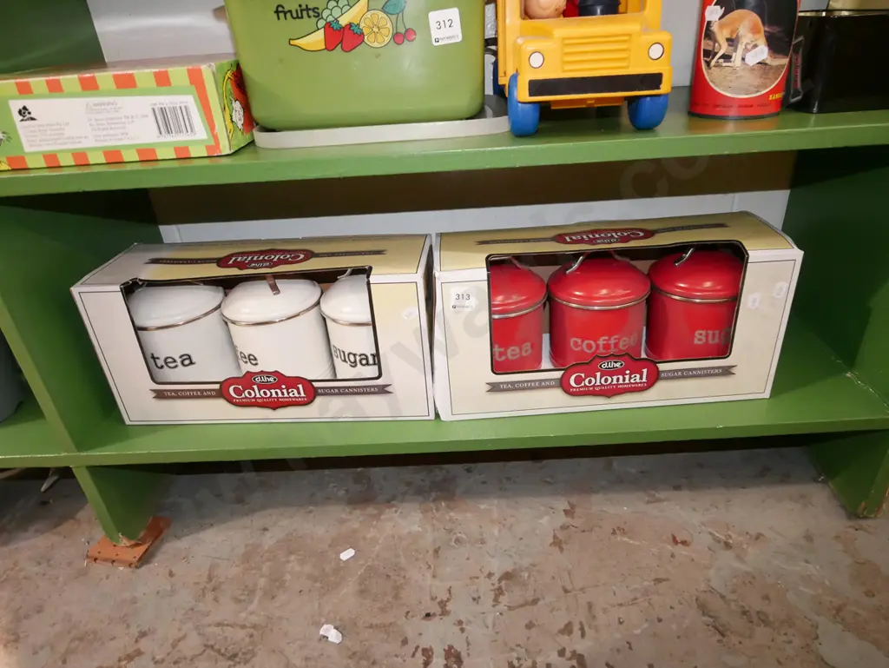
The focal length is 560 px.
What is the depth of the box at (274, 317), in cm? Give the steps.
Edge pixels: (81, 319), (433, 312)
Physical span ≈ 40.9 cm
Span in the image = sqrt((433 - 81)^2 + (319 - 312)^2) = 352 px
Distance = focal length * physical span / span in the image = 560 * 40.9 / 352 = 65.1 cm
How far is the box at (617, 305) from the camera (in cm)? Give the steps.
Edge pixels: (434, 323), (794, 298)
Physical span ≈ 41.0 cm
Span in the image = sqrt((794 - 434)^2 + (323 - 298)^2) = 361 px
Distance = focal length * physical span / span in the image = 560 * 41.0 / 361 = 63.6 cm
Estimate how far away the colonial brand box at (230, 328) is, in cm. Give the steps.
Edge pixels: (79, 315), (433, 308)
Physical span ≈ 41.1 cm
Span in the image = sqrt((433 - 79)^2 + (315 - 308)^2) = 354 px
Distance = focal length * physical span / span in the image = 560 * 41.1 / 354 = 65.0 cm
